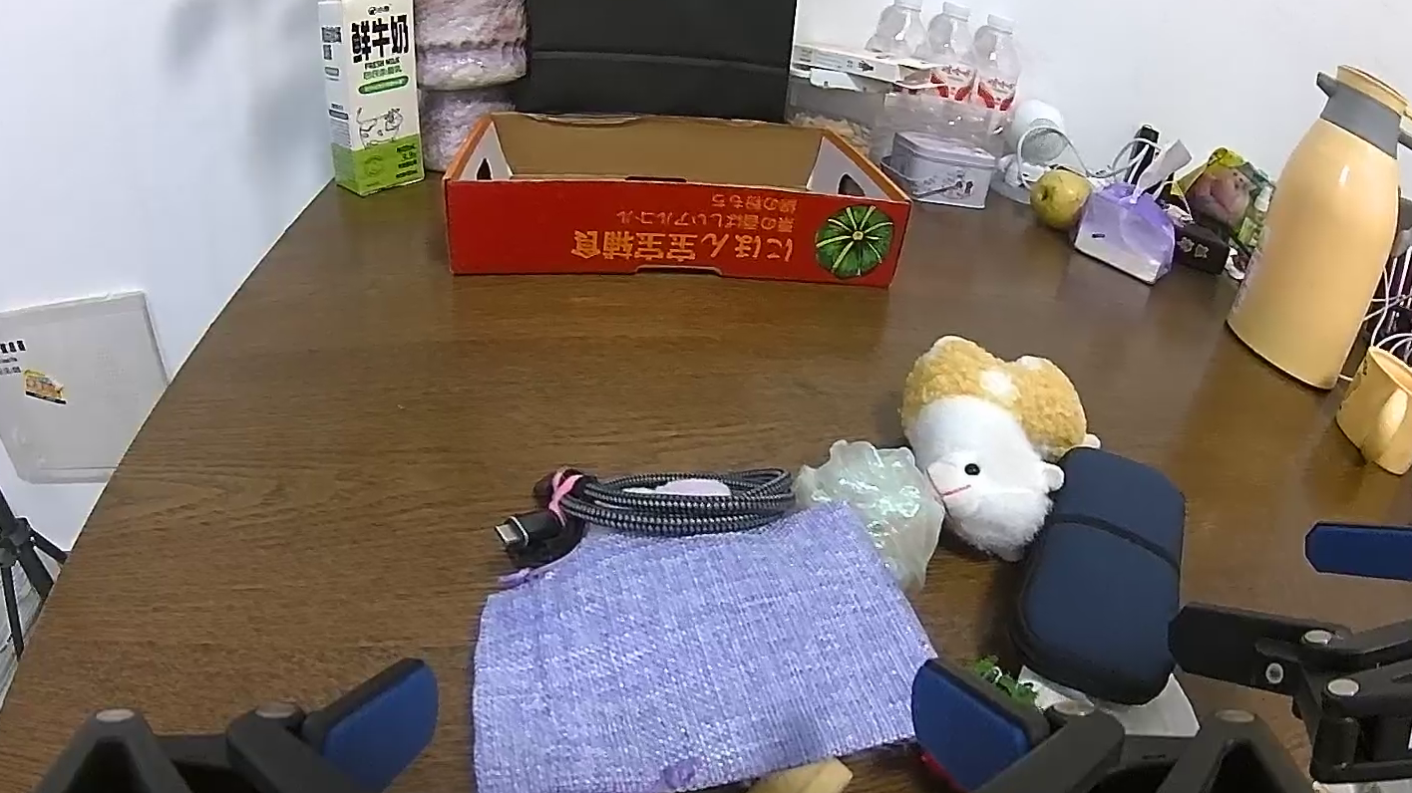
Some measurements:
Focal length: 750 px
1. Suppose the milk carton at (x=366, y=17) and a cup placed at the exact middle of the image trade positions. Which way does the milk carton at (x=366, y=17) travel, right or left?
right
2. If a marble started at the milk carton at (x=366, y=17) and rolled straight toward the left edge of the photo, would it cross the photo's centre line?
no
